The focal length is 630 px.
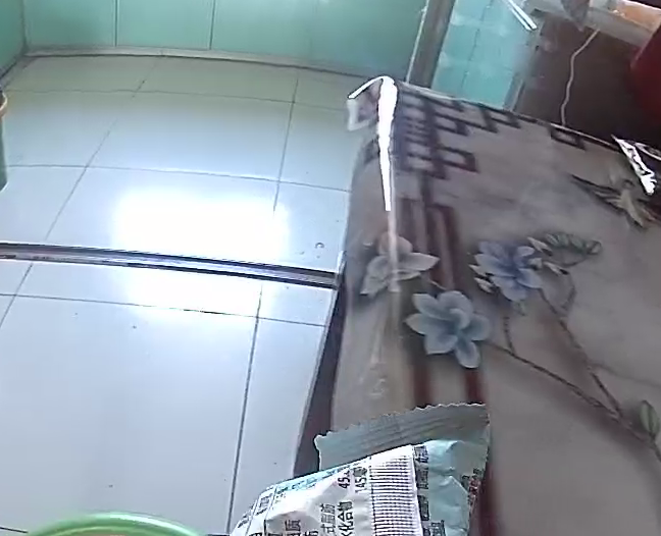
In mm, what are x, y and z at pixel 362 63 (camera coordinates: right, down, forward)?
(141, -899, 2632)

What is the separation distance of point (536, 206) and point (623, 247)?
0.293ft

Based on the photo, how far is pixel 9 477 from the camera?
3.349 ft

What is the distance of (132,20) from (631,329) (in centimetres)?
255.0

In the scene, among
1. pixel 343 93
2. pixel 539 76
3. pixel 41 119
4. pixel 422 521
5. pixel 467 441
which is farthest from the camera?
pixel 343 93

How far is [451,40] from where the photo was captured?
3.831ft

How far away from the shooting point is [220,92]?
7.677 ft

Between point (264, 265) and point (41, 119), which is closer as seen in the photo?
point (264, 265)

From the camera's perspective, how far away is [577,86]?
1.15 meters

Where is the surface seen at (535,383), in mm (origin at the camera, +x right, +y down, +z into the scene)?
(130, 69, 377)

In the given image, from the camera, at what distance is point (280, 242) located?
5.466 ft

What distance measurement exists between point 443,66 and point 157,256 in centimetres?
82.8

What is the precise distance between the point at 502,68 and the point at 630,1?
307 millimetres

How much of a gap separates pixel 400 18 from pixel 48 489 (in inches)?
87.41

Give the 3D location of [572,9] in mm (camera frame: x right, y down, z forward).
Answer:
(412, -474, 978)

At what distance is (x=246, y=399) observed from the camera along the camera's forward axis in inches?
49.09

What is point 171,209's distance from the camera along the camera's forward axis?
5.624 ft

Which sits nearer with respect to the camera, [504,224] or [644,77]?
[504,224]

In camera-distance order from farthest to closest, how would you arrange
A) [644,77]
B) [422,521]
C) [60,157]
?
1. [60,157]
2. [644,77]
3. [422,521]

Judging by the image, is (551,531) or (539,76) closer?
(551,531)

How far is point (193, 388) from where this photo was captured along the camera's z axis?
1.25m

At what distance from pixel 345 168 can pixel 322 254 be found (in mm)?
474

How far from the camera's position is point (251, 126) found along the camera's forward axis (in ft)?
7.04
